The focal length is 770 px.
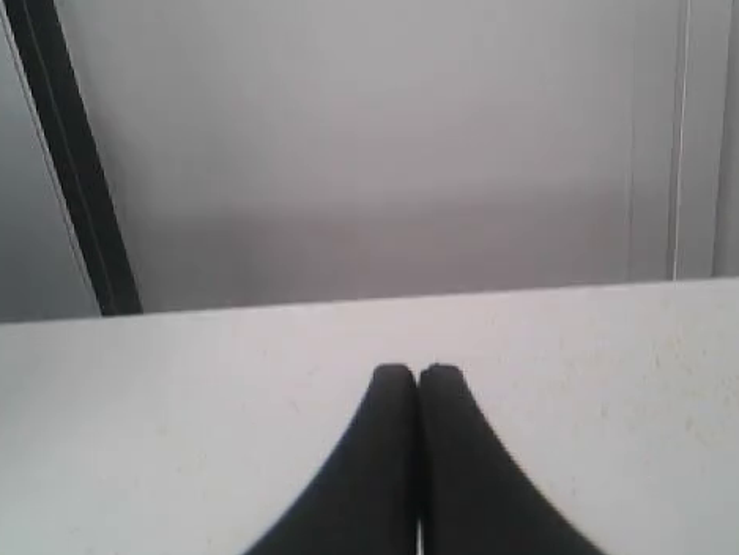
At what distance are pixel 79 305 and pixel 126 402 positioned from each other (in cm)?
48.1

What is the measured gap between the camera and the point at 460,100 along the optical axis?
1021 mm

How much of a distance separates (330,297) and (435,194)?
0.752 ft

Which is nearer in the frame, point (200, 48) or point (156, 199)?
point (200, 48)

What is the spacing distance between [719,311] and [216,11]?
69.4 centimetres

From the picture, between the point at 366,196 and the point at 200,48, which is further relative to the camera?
the point at 366,196

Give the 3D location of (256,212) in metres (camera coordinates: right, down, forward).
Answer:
(-0.162, -0.094, 1.111)

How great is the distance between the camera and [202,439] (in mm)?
577

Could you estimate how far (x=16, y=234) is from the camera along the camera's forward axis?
3.336ft

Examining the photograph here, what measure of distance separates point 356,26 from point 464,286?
1.363ft

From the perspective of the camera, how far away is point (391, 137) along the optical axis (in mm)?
1049

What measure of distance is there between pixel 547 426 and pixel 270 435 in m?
0.20

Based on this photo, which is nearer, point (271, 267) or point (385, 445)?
point (385, 445)

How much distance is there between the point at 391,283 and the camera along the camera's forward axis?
1.16m

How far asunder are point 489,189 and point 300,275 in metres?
0.31

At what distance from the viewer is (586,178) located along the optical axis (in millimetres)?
1075

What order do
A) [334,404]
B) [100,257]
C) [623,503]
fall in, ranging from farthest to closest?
[100,257] → [334,404] → [623,503]

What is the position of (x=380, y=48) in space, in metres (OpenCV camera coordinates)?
(0.014, -0.298, 0.988)

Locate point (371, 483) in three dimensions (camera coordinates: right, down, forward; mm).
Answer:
(0, 22, 85)

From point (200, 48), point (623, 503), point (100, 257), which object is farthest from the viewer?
point (100, 257)

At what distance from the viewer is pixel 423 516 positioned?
0.312 feet

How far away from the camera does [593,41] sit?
979mm

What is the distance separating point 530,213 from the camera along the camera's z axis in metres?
1.10
